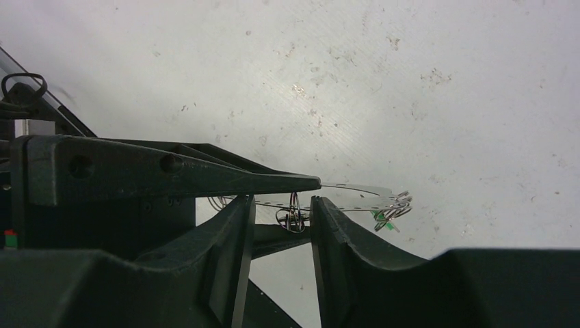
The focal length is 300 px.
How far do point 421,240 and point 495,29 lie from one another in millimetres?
278

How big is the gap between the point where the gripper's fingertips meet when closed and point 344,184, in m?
0.24

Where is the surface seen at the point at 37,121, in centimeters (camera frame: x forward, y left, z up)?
(10.4, 8.9, 1.5)

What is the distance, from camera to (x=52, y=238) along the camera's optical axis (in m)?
0.10

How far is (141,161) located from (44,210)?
34 millimetres

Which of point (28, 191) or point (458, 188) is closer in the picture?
point (28, 191)

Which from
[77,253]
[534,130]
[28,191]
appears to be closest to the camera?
[77,253]

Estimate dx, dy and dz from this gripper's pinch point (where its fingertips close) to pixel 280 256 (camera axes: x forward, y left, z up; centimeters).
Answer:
(23.1, 0.6, -10.1)

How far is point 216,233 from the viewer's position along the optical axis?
9.1 cm

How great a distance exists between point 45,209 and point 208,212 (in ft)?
0.94

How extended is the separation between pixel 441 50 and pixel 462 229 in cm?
22.5

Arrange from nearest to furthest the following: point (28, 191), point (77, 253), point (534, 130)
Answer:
point (77, 253), point (28, 191), point (534, 130)

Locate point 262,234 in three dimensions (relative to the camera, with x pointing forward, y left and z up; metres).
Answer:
(0.156, 0.013, -0.037)

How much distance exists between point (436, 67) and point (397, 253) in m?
0.37

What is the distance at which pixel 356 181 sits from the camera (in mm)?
375

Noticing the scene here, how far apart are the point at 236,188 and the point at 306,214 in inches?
1.95

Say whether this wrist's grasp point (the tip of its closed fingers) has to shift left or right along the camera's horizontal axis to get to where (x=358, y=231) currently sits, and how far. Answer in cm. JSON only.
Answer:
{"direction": "right", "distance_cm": 2.5}

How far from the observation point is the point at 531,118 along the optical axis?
1.185ft

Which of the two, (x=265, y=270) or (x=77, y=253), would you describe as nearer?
(x=77, y=253)

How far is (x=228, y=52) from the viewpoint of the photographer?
389mm

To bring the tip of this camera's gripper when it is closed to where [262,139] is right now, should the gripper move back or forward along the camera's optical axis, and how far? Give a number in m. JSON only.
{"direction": "forward", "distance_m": 0.235}

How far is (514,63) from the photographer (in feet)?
1.19

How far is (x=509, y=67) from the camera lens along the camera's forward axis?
1.194 feet

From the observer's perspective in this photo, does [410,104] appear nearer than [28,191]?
No

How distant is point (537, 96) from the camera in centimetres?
36.1

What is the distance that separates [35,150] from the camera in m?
0.09

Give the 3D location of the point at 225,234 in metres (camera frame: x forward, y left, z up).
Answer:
(0.091, 0.019, -0.022)
